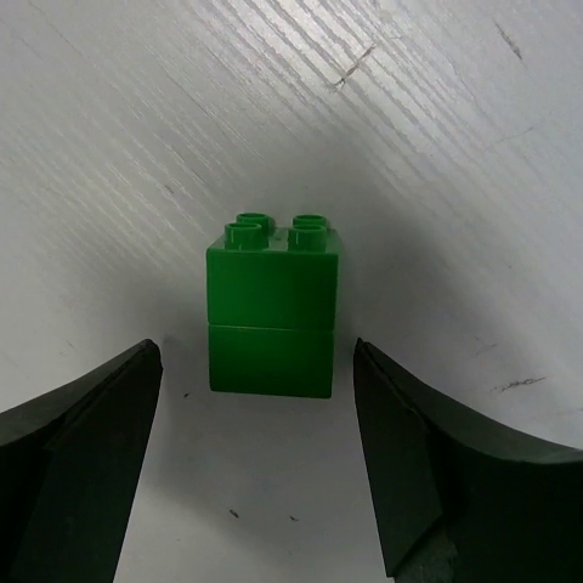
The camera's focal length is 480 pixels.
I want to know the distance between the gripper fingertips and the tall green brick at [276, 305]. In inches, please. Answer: roughly 1.5 inches
